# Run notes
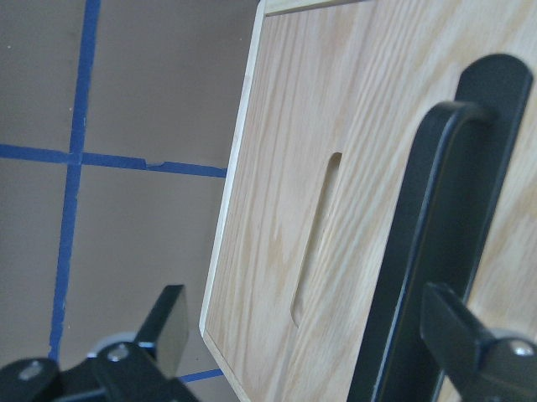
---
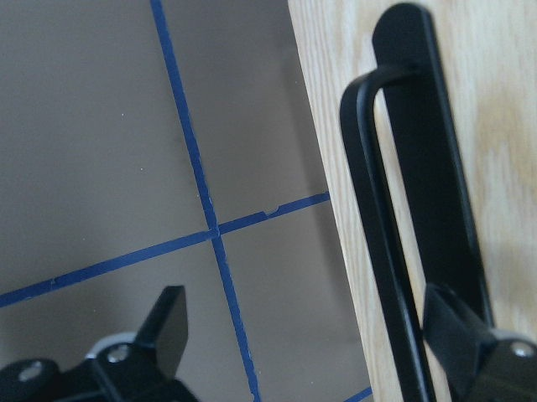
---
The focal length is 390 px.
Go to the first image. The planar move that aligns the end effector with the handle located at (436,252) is 5 centimetres to the right and 2 centimetres up.
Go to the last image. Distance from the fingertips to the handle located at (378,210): 5 centimetres.
